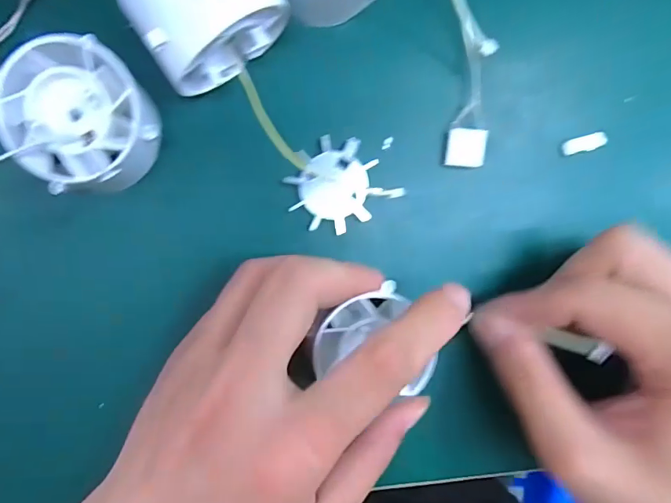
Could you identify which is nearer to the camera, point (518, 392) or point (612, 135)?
point (518, 392)

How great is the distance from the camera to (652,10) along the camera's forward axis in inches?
9.50

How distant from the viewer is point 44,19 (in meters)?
0.179

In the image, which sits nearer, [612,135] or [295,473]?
[295,473]

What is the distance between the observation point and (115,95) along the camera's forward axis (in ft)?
0.516

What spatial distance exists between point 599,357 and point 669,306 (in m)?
0.029

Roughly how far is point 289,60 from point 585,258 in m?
0.152

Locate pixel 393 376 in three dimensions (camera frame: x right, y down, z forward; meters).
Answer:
(0.018, 0.041, 0.144)

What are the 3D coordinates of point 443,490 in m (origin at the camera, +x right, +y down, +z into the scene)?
(0.086, 0.195, 0.354)

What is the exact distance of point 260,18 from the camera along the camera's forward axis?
163mm

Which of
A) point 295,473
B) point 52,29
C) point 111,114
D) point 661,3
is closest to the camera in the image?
point 295,473

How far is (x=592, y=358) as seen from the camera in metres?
0.183

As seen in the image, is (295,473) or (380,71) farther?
(380,71)

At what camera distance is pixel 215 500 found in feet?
0.443

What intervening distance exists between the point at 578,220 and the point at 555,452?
0.124 metres

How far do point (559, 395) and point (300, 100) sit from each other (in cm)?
17.0

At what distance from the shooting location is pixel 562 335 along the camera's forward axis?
186 millimetres

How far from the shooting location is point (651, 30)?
0.242 meters

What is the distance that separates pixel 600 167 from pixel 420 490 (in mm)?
264

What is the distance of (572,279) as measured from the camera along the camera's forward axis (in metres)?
0.191

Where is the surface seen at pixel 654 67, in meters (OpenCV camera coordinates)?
(0.152, -0.087, 0.245)

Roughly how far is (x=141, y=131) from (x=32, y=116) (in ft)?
0.122

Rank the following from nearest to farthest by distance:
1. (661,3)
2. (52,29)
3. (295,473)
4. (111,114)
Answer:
(295,473), (111,114), (52,29), (661,3)
